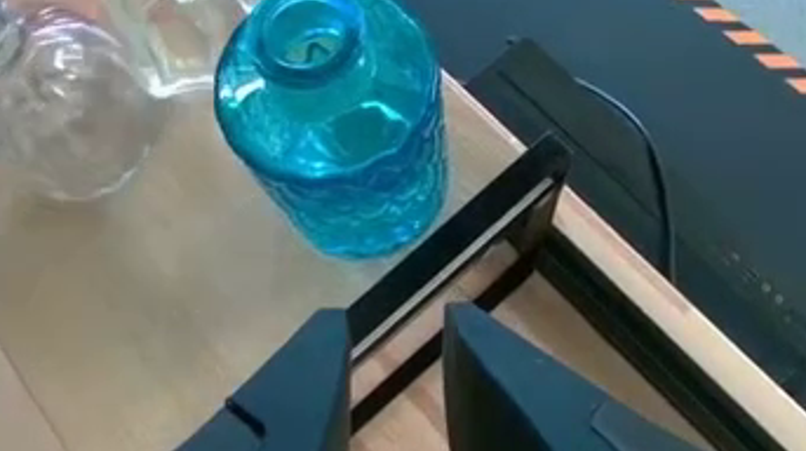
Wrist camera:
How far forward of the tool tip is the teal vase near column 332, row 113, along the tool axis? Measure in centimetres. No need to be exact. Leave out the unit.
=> 10
